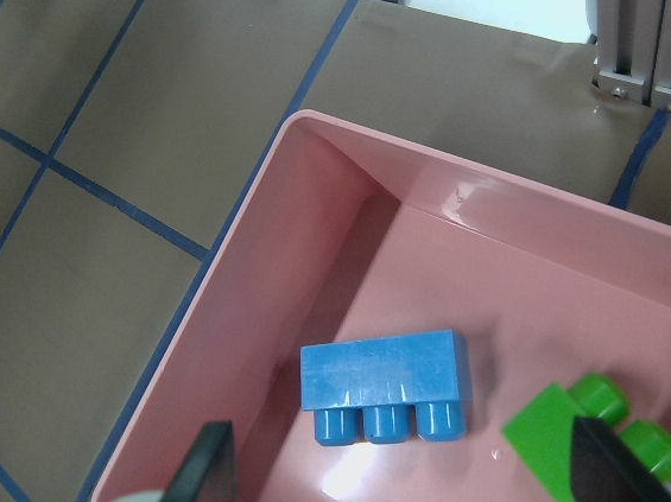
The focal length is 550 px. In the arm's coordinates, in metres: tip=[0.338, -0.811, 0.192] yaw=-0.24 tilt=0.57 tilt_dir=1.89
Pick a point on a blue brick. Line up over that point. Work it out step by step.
Blue brick: at (371, 380)
Where the gripper would land: (484, 434)
Offset right in the image ≈ -0.056 m
Offset up in the image ≈ 0.031 m
Image right, in the arm's axes = (cos(yaw), sin(yaw)) = (cos(-0.24), sin(-0.24)) = (0.971, -0.238)
Image up, in the arm's axes = (-sin(yaw), cos(yaw)) = (0.238, 0.971)
Move = offset right · image right + offset up · image up = -0.056 · (0.971, -0.238) + 0.031 · (0.238, 0.971) = (-0.047, 0.043) m
New position = tip + move = (0.338, -0.811) + (-0.047, 0.043) = (0.291, -0.768) m
Distance to move = √((-0.047)² + 0.043²) = 0.064 m
Lined up already (within 0.02 m)? 0.064 ≥ 0.02, so no
